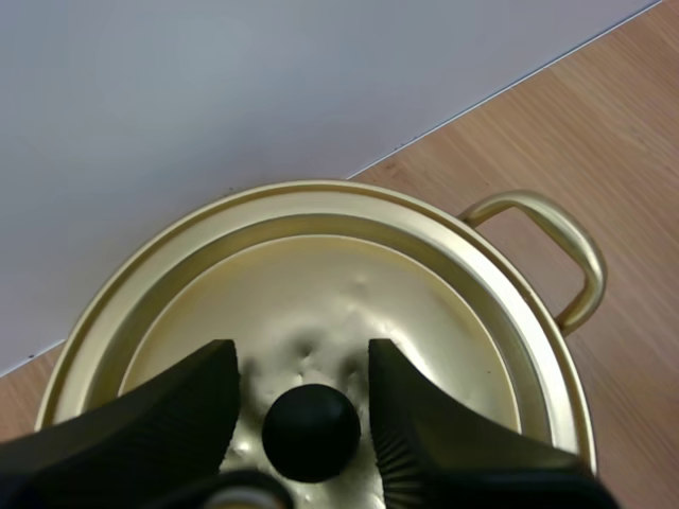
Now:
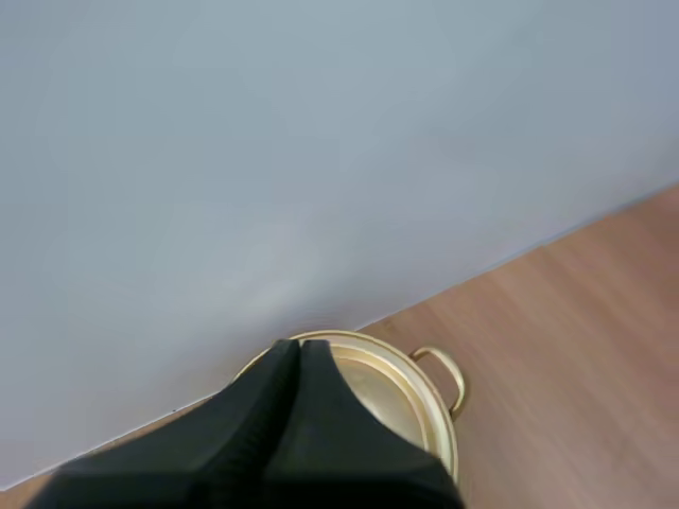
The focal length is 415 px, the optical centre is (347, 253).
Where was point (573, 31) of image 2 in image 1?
out of view
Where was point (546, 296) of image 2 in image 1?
[645, 99]
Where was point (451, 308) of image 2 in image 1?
[494, 132]
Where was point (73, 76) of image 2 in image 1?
out of view
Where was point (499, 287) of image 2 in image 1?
[567, 92]
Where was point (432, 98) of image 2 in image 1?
out of view
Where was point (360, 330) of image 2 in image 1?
[346, 183]
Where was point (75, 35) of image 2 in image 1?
out of view
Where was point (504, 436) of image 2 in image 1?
[599, 330]
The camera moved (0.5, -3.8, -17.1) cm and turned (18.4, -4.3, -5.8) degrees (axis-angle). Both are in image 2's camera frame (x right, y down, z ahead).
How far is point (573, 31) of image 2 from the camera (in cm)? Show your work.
Match in image 1: out of view, so can't triangulate
Estimated depth ≈ 23.5 cm
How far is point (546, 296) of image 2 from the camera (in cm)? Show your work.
Match in image 1: (645, 99)
Lens distortion: small
Without the rotation = (645, 99) rotated by (-18.4, 4.3, 5.8) degrees = (685, 266)
Parallax in x = 685 - 546 = 139 px
Pixels from centre = 685 - 347 = 338 px
Depth = (focal length × move right - pixels from centre × move ahead) / parallax = (415 × 0.5 - 338 × (-17.1)) / 139 = (207.5 - (-5779.8)) / 139 = 5987.3 / 139 = 43.1 cm
